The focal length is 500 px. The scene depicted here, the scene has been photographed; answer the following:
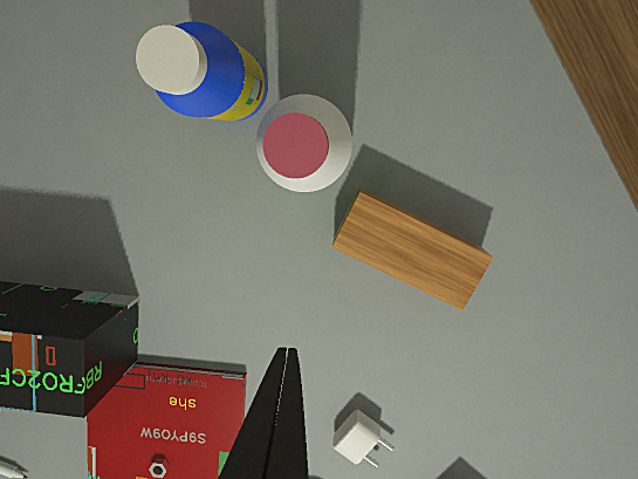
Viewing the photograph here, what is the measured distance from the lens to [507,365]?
394mm

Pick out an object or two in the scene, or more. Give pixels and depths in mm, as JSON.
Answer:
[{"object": "book", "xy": [165, 428], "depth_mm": 413}, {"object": "nut", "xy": [157, 471], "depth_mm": 419}, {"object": "plug", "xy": [358, 438], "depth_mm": 390}, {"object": "block", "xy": [411, 248], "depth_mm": 347}, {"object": "box", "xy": [36, 346], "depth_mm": 321}, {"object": "bottle", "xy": [303, 143], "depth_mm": 230}]

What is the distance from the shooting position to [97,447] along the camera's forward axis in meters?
0.421

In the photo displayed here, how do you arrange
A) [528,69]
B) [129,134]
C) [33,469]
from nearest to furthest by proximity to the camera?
[528,69] < [129,134] < [33,469]

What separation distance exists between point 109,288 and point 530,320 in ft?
1.081

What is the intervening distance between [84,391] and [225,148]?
191 millimetres

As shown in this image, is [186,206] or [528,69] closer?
[528,69]

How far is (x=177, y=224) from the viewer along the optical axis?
0.387 meters

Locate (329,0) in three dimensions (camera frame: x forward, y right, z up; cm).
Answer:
(34.6, 0.7, 16.6)

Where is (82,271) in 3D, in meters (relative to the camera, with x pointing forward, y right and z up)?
(0.400, -0.188, -0.025)

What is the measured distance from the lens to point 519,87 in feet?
1.150

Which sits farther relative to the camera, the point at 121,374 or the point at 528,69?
the point at 121,374

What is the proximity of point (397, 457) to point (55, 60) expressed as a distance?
1.332ft

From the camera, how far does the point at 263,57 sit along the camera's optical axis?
14.07 inches

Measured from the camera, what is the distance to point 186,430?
41.2cm

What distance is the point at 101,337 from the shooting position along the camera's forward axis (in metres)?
0.343

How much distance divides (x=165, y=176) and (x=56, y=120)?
9.1 centimetres

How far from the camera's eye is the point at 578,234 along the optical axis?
36.9 centimetres
